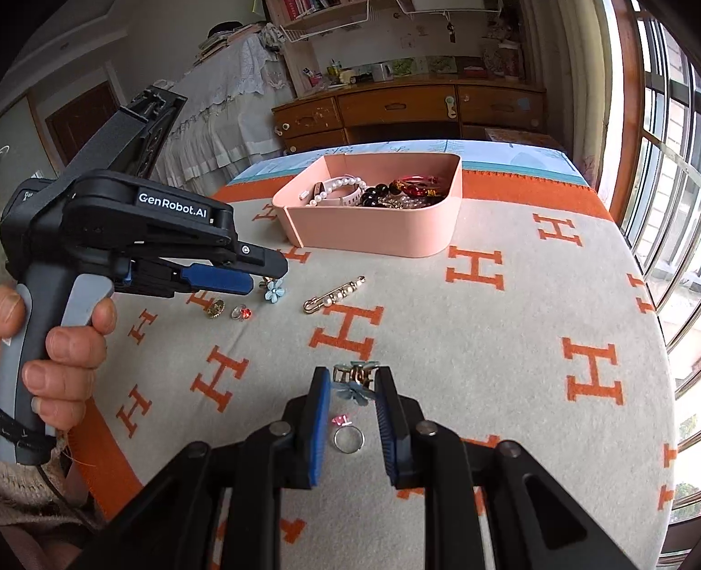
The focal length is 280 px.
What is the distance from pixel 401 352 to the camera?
0.17 meters

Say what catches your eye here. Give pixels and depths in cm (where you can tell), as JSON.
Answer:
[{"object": "pink-stone ring", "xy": [348, 437]}, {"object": "red-stone ring", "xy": [241, 312]}, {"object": "blue flower hair clip", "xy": [354, 379], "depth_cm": 11.7}, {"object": "orange-H blanket", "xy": [510, 330], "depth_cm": 15.8}, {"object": "wooden dresser", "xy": [396, 112], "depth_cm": 95.3}]

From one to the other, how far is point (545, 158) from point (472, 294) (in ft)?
1.10

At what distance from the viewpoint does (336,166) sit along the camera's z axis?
33.8 centimetres

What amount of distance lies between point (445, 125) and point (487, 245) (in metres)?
0.98

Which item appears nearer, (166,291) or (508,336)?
(508,336)

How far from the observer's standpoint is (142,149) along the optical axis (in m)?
0.11

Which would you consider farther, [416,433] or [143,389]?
[143,389]

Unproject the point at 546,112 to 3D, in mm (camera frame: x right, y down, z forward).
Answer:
(709, -648, 676)

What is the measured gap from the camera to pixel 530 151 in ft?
1.15

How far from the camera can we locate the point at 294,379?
0.17 m

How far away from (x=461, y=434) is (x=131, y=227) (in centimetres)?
18.9

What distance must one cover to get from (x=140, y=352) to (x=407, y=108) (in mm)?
1128

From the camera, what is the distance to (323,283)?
23.3 cm

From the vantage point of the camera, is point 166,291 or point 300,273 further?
point 300,273

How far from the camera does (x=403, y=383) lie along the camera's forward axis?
0.15 metres

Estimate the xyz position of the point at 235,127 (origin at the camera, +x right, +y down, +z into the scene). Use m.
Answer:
(-0.575, -0.800, 1.151)

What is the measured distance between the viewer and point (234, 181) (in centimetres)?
54.0
